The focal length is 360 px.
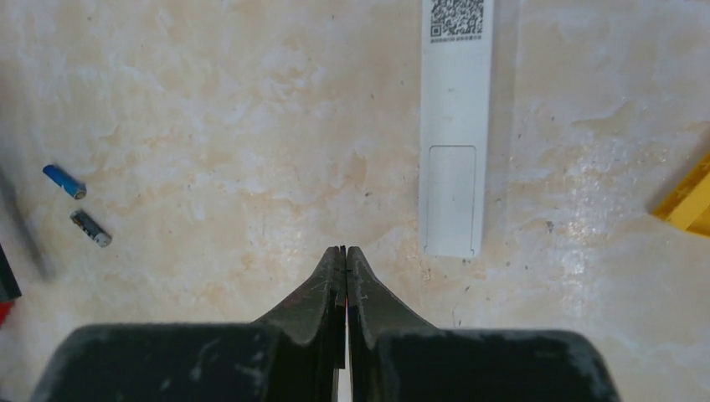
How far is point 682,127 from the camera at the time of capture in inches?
6.93

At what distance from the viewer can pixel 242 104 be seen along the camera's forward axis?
9.97 inches

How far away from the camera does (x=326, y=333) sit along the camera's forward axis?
0.066 metres

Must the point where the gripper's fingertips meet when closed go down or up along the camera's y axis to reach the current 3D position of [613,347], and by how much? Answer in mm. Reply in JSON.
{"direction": "down", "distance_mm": 62}

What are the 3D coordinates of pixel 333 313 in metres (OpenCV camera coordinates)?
(-0.005, 0.027, 0.088)

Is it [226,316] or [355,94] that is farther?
[226,316]

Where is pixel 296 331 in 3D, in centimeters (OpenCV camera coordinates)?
(-1.1, 2.5, 6.9)

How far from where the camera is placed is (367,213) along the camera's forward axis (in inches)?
9.36

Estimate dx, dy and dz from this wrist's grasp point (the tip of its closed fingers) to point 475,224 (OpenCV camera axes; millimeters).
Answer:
(69, -9, 47)

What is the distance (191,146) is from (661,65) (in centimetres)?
29.2

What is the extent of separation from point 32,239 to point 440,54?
42.2 cm

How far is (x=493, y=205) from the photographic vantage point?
21.1 centimetres

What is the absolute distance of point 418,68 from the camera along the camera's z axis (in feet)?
0.693

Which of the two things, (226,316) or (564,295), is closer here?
(564,295)

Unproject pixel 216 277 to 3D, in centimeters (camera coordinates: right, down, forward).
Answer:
(-11.1, 5.9, 28.9)

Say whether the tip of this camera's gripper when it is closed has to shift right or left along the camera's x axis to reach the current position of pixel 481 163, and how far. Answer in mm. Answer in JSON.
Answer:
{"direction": "right", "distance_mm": 71}

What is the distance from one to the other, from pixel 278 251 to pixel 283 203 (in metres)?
0.037

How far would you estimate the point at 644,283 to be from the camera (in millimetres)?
193

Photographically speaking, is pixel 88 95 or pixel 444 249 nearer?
pixel 444 249

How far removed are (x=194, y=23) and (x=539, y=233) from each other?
0.267m

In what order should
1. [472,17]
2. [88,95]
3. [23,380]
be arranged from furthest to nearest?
1. [23,380]
2. [88,95]
3. [472,17]

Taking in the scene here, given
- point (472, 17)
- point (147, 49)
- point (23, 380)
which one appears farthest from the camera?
point (23, 380)

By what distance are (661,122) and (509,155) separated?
2.82 inches

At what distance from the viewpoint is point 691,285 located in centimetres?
18.7

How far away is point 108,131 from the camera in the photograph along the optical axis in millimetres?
299

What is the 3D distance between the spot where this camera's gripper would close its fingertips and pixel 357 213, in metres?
0.092

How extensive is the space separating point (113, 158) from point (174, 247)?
9.2 centimetres
